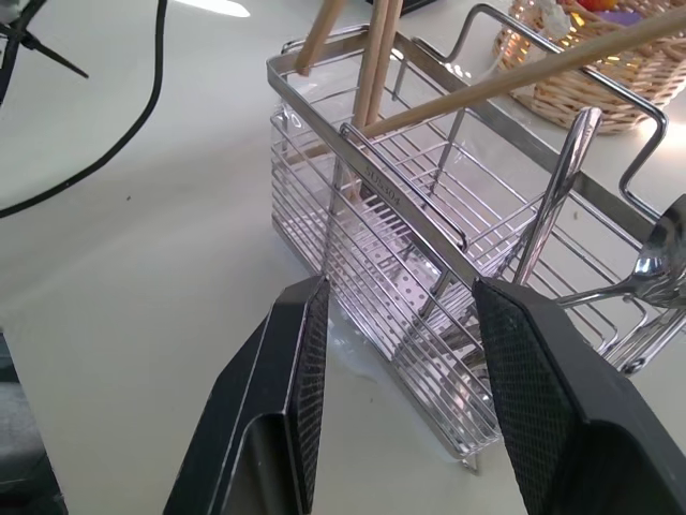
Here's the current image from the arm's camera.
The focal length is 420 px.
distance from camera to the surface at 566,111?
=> Somewhere near 443 mm.
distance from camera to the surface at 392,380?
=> Somewhere near 270 mm.
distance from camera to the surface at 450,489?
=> Somewhere near 236 mm.
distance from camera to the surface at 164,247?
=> Somewhere near 309 mm.
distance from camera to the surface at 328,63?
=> Somewhere near 254 mm.
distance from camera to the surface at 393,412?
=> Somewhere near 258 mm.
